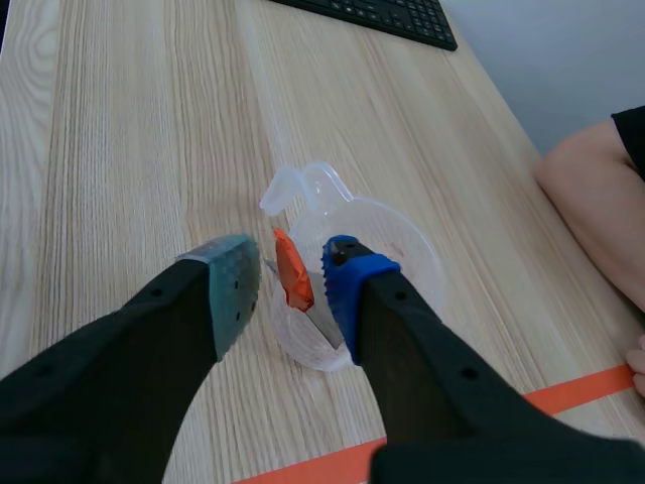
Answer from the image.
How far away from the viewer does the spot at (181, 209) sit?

The depth is 11.3 inches.

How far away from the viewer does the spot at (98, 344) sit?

The depth is 2.7 inches.

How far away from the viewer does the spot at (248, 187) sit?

The depth is 12.7 inches.

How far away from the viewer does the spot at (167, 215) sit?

The depth is 11.1 inches.

